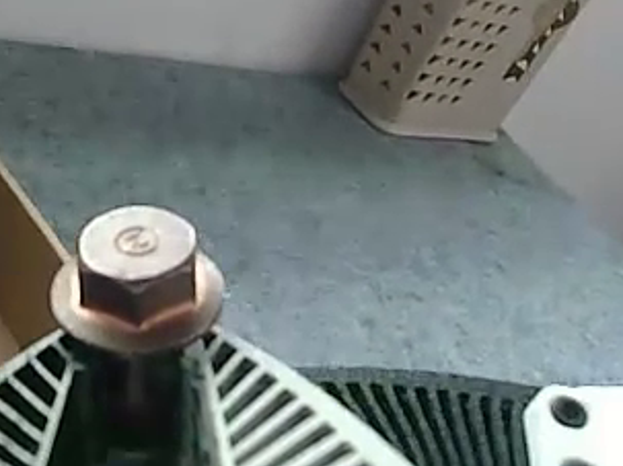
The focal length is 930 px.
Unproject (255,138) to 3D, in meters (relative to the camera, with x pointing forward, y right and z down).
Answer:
(0.562, -0.033, -0.057)

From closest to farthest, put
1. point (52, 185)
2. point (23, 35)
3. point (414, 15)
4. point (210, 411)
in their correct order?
point (210, 411)
point (52, 185)
point (23, 35)
point (414, 15)

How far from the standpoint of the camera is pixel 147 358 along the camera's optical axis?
0.373 feet

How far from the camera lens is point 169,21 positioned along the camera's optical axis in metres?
0.588

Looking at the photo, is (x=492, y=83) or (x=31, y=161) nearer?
(x=31, y=161)

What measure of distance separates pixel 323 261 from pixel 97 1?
0.213 metres

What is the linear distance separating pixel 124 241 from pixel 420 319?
0.391 metres

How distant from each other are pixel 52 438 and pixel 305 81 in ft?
1.887

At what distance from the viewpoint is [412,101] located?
24.94 inches

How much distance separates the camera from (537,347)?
0.529 m

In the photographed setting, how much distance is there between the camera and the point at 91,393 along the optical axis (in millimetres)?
116

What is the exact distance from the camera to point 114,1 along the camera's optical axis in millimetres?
554

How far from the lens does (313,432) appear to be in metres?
0.103

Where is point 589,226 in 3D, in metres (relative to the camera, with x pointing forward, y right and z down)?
(0.689, 0.192, -0.005)

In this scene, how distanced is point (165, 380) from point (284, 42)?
1.832 feet

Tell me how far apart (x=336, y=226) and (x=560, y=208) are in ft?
0.752

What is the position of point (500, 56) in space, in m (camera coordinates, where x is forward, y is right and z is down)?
(0.665, 0.129, -0.122)

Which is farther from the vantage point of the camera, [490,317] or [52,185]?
[490,317]

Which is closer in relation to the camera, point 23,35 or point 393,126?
point 23,35

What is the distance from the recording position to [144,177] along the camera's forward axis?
1.564ft

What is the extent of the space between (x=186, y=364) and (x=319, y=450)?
0.94 inches

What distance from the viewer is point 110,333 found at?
4.46 inches

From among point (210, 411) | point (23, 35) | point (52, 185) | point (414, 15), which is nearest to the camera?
point (210, 411)
